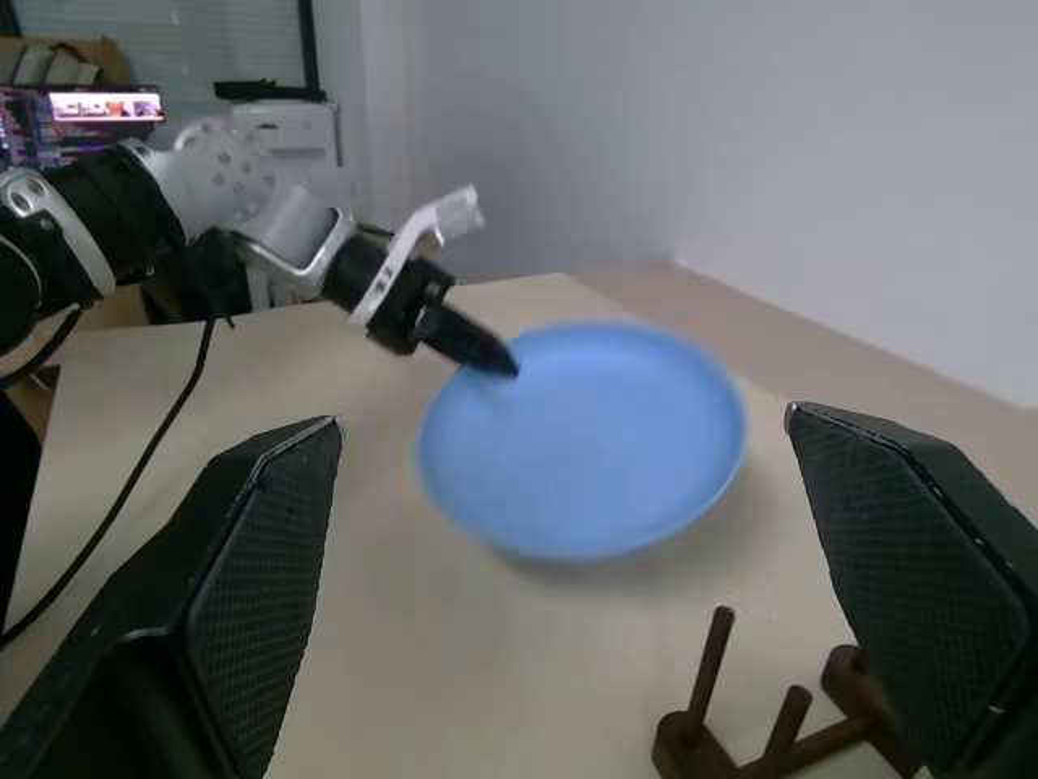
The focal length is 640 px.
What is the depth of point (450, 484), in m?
0.39
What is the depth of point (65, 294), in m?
0.31
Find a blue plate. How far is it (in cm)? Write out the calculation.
Location: (643, 414)
Endpoints: (417, 442), (743, 442)
Apparent size = 743 - 417 = 326 px
Real size: about 19.7 cm
Depth = focal length * real size / apparent size = 640 * 19.7 / 326 = 38.7 cm
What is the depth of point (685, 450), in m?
0.39
